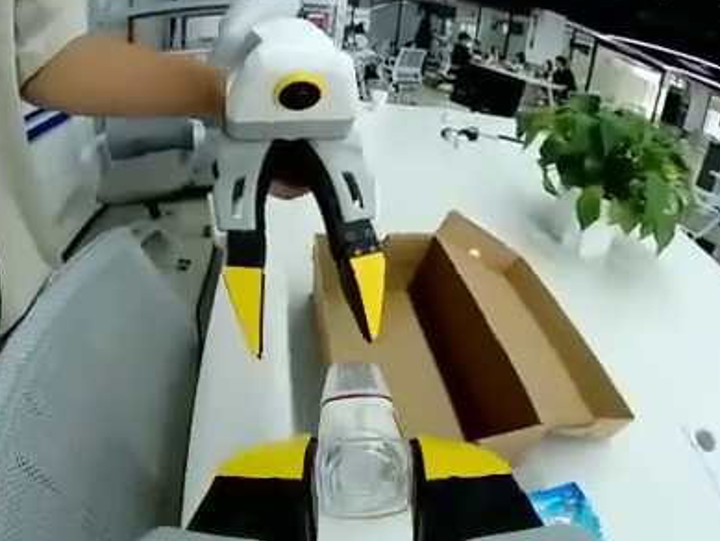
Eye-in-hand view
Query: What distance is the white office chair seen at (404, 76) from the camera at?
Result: I'd say 4923 mm.
